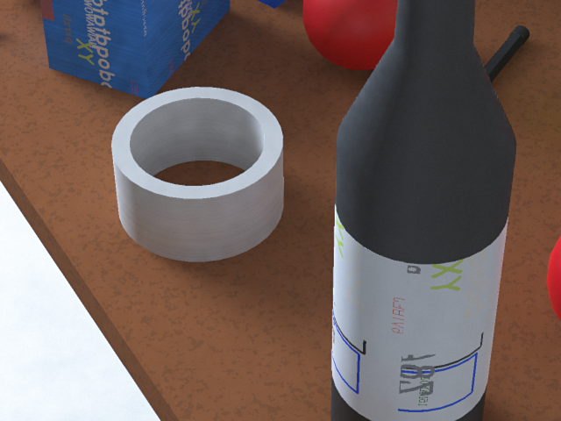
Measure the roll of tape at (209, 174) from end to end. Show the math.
Real size ≈ 9.3 cm
Endpoints: (115, 174), (282, 174)
Apparent size = 282 - 115 = 167 px
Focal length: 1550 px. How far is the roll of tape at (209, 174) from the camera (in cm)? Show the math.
Depth = focal length · real size / apparent size = 1550 · 9.3 / 167 = 86.3 cm
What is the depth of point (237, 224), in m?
0.858
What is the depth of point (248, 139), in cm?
90.5
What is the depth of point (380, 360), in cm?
70.3
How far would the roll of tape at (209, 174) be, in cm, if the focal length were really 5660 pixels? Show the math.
Depth = focal length · real size / apparent size = 5660 · 9.3 / 167 = 315.2 cm
